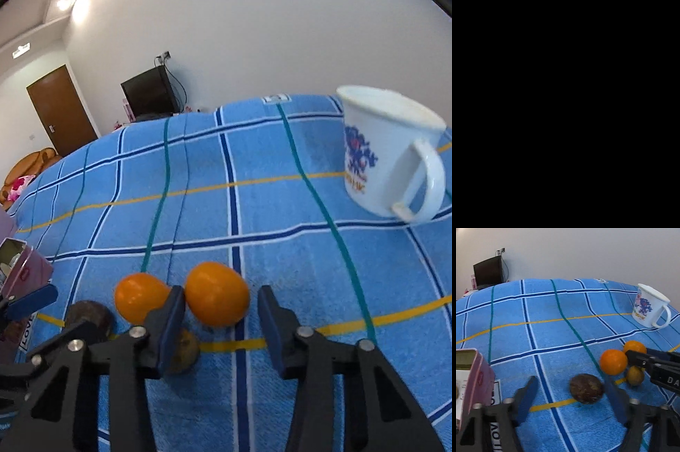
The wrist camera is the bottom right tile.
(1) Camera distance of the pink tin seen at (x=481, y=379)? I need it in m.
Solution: 0.095 m
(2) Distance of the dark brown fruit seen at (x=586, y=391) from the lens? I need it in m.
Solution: 0.108 m
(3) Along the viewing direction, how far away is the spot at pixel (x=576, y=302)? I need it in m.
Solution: 0.269 m
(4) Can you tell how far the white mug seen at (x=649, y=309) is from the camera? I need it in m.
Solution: 0.223 m
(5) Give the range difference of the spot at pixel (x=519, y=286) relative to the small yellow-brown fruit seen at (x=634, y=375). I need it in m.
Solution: 0.114 m
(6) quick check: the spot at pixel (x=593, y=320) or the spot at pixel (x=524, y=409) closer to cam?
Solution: The spot at pixel (x=524, y=409)
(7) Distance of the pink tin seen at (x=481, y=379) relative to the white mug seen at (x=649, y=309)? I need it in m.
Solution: 0.342 m
